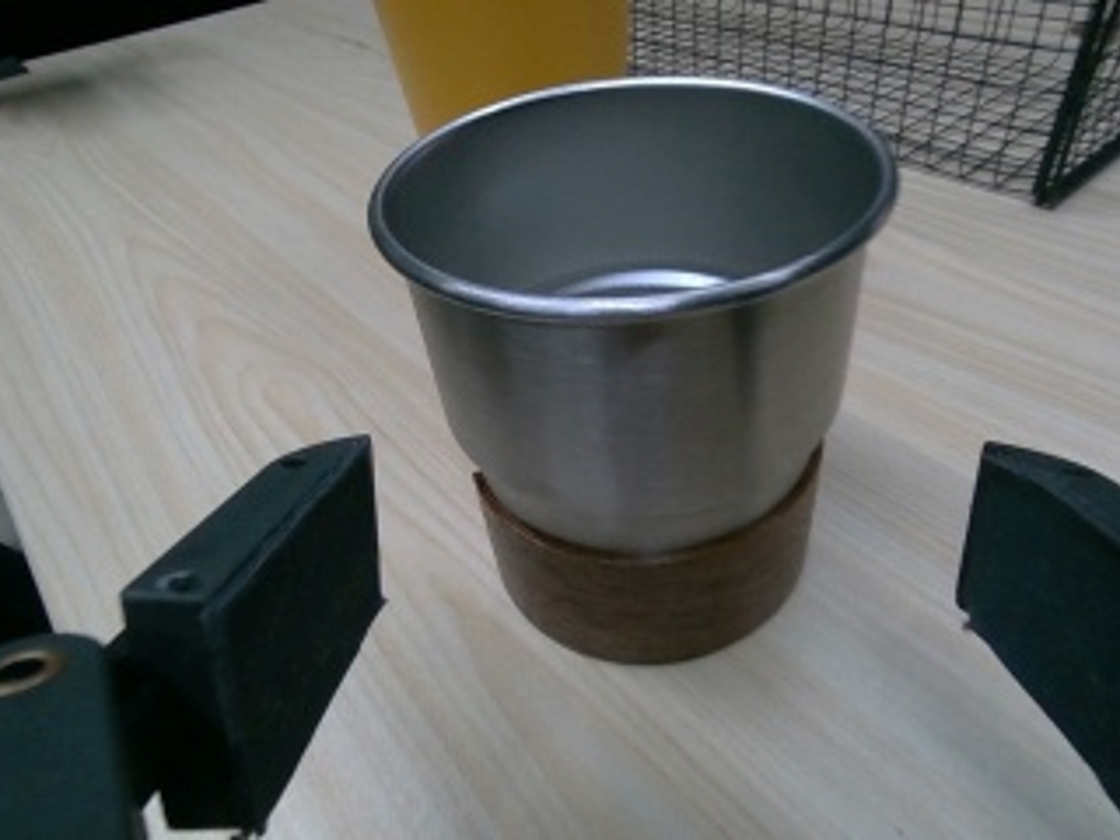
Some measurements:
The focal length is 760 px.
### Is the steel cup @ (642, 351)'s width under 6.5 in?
Yes

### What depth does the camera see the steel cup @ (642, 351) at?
9.4 cm

